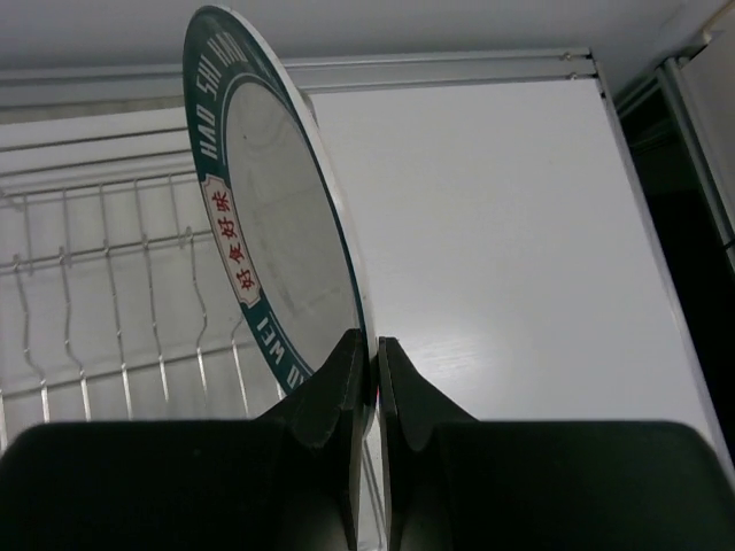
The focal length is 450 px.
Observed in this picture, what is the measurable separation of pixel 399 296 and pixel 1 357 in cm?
35.0

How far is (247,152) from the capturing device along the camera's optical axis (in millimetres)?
201

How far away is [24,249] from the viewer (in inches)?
15.84

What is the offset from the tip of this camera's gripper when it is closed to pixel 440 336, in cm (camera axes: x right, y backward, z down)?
(6.6, -29.8, 3.4)

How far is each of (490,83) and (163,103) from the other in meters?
0.374

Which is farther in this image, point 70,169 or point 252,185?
point 70,169

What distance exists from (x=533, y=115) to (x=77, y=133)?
495mm

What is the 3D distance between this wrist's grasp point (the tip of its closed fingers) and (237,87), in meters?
0.115

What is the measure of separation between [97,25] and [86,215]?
0.620 ft

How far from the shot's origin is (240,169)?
0.214 meters

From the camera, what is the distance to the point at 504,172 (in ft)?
1.671

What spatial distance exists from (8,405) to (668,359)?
63.2cm

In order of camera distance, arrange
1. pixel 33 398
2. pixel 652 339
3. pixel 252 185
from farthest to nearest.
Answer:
pixel 652 339
pixel 33 398
pixel 252 185

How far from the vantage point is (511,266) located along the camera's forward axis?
48.0 centimetres

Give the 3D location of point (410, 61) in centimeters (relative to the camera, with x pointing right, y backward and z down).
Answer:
(4.2, -54.1, -26.5)

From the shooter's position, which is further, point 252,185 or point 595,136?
point 595,136

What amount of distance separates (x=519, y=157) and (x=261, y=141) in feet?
1.318

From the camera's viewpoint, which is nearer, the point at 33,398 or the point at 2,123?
the point at 33,398

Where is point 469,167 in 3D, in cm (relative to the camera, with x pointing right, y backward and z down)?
(10.4, -50.3, -12.7)

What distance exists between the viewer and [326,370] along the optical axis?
10.9 cm

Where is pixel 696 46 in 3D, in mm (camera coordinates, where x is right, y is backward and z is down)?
(472, -658, -345)

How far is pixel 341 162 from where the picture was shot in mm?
477

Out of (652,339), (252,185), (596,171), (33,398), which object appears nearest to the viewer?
(252,185)

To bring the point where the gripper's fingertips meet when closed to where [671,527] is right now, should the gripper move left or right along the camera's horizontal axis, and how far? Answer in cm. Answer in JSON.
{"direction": "right", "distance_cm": 2.2}

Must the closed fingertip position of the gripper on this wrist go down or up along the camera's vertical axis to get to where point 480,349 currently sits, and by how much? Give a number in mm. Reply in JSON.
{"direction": "down", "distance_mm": 47}

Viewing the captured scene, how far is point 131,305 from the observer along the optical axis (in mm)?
405

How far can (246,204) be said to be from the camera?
0.225 meters
